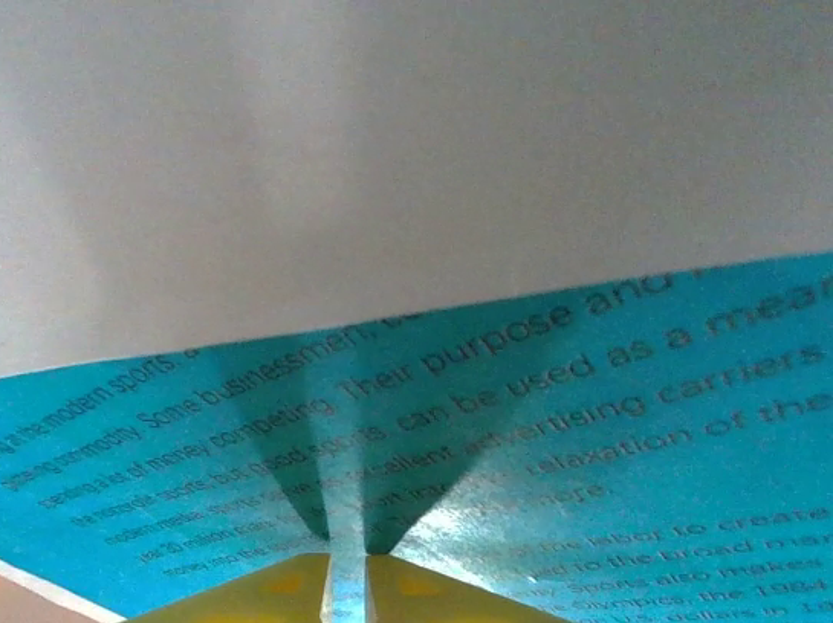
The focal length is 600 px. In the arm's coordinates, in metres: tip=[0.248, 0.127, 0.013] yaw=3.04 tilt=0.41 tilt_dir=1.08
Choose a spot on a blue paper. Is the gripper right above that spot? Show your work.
Blue paper: pixel (344, 573)
Spot straight below the gripper: (351, 573)
Offset right in the image ≈ -0.001 m
Offset up in the image ≈ 0.000 m
Image right, in the arm's axes = (cos(yaw), sin(yaw)) = (cos(3.04), sin(3.04)) = (-0.995, 0.101)
Image up, in the arm's axes = (-sin(yaw), cos(yaw)) = (-0.101, -0.995)
Move = offset right × image right + offset up × image up = -0.001 × (-0.995, 0.101) + 0.000 × (-0.101, -0.995) = (0.001, 0.000) m
New position = tip + move = (0.248, 0.127) + (0.001, 0.000) = (0.249, 0.127) m
Length of the move = √(0.001² + 0.000²) = 0.001 m
Lined up (within 0.02 m)? 0.001 < 0.02, so yes
